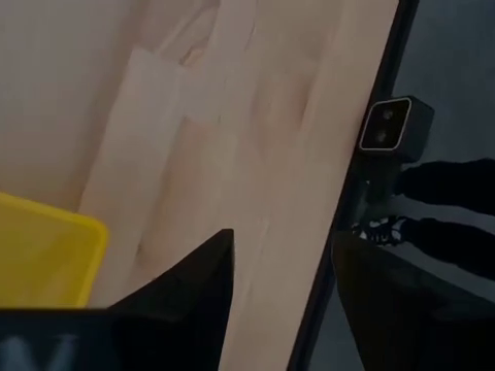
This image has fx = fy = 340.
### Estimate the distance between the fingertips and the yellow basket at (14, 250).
200 mm

